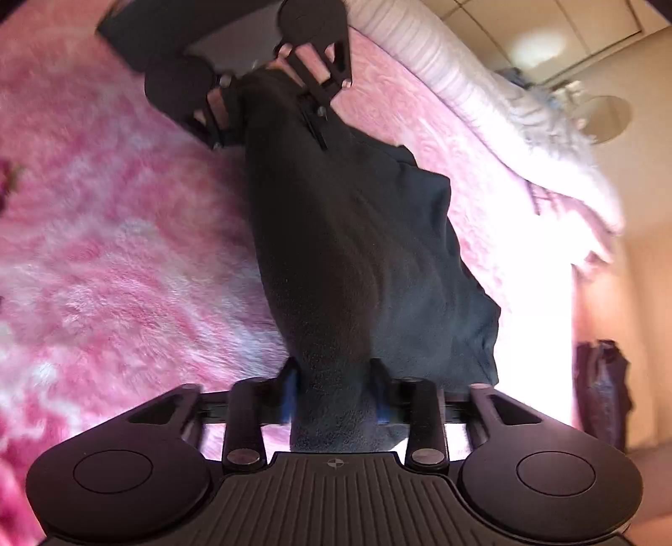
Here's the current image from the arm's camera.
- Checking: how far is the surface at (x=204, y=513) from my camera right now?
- Maybe 4.1 centimeters.
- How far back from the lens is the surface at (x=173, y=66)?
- It's about 13.1 centimeters away.
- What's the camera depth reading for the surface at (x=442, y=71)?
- Maybe 53.9 centimeters.
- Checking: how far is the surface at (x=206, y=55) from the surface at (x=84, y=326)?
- About 15.6 centimeters apart.
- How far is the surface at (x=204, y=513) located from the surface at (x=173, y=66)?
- approx 20.2 centimeters
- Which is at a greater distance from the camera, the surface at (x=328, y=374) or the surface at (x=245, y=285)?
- the surface at (x=245, y=285)
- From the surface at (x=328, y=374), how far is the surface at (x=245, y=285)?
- My estimate is 7.9 centimeters.
